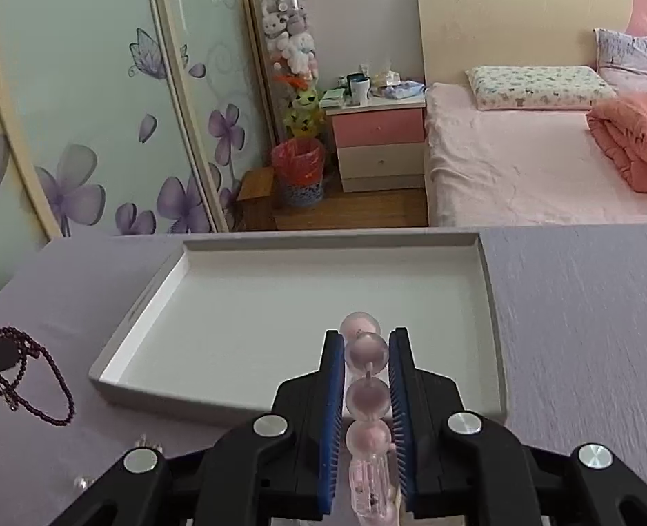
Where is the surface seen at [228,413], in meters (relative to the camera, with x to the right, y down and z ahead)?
(-0.068, 0.105, 0.280)

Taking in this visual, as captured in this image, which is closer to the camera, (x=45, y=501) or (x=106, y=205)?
(x=45, y=501)

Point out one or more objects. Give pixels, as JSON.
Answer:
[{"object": "pink beaded bracelet", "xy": [368, 395]}]

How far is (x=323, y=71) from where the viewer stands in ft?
6.991

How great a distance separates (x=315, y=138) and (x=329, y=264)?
1.811 m

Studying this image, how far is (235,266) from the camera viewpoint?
0.462 meters

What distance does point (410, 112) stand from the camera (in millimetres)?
1843

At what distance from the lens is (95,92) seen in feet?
3.457

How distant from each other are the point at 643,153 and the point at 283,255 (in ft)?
3.483

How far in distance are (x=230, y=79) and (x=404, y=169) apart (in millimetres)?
954

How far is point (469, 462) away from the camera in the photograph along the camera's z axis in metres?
0.069

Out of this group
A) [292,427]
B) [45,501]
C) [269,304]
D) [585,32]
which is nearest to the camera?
[292,427]

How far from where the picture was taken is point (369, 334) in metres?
0.130

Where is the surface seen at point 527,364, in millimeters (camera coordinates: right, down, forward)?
(154, 81, 294)

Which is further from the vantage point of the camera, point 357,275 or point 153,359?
point 357,275

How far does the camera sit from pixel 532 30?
1.706m

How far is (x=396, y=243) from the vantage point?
416 millimetres
